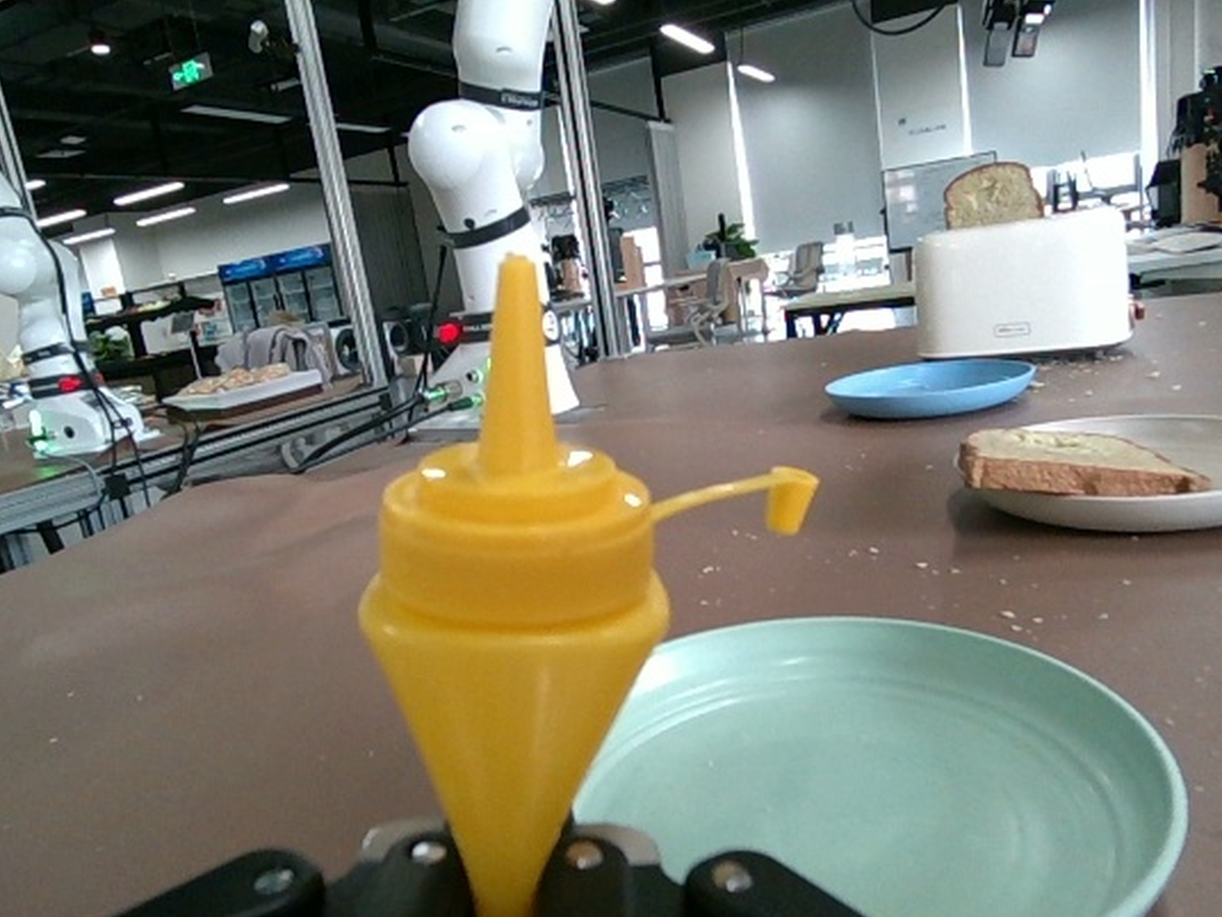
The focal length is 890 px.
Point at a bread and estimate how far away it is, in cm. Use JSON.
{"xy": [1017, 459], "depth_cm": 47.4}
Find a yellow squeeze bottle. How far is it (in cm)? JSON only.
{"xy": [516, 607], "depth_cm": 11.1}
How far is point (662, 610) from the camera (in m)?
0.122
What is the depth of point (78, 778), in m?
0.385
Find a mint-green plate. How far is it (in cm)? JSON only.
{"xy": [956, 783], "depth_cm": 27.8}
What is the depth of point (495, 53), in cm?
102.3
